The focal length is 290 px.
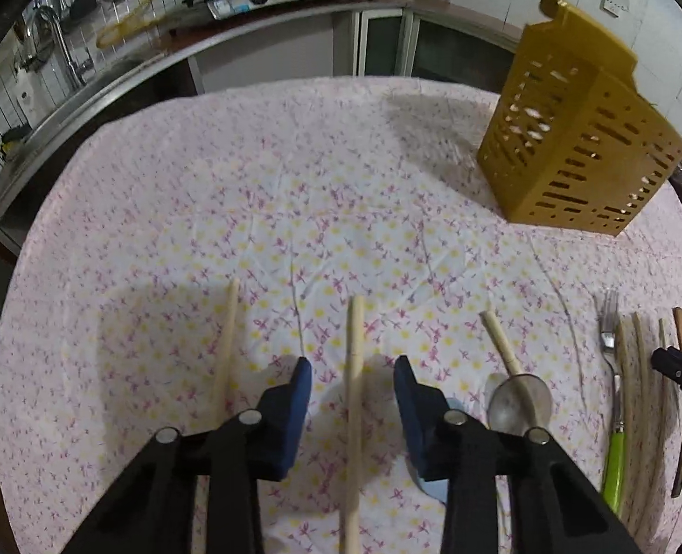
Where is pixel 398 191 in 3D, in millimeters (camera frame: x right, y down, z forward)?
(37, -56, 179)

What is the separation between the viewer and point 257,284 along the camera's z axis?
0.15 metres

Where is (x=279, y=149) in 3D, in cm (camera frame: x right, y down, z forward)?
(-4.7, -9.7, 19.9)

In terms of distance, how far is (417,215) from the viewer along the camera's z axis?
170 mm

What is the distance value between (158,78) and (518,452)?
869 millimetres

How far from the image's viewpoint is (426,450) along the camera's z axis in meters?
0.06

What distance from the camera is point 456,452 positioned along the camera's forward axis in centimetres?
6.0

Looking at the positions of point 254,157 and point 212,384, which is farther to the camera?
point 254,157

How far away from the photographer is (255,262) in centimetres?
15.4

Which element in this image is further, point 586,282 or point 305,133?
point 305,133

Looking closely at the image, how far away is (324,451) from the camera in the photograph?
0.11 m

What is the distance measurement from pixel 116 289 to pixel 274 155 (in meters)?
0.14

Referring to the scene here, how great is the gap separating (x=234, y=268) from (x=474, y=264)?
13.7 cm

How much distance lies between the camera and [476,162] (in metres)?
0.20

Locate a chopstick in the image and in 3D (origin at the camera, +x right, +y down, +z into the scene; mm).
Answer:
(353, 402), at (5, 57, 122)

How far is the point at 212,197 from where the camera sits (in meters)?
0.18

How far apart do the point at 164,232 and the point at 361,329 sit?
0.14 meters

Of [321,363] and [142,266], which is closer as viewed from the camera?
[321,363]
